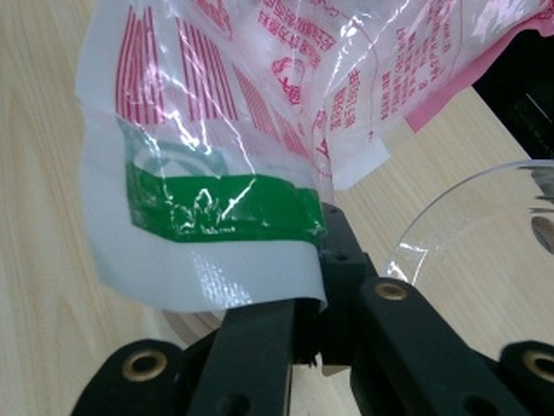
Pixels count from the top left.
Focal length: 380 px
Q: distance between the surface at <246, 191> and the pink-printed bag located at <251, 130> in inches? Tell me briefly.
I get 0.6 inches.
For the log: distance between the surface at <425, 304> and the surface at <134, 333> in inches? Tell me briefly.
approx 7.0 inches
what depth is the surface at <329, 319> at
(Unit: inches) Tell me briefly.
The depth is 3.2 inches.
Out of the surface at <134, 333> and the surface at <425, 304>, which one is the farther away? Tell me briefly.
The surface at <134, 333> sits farther back.
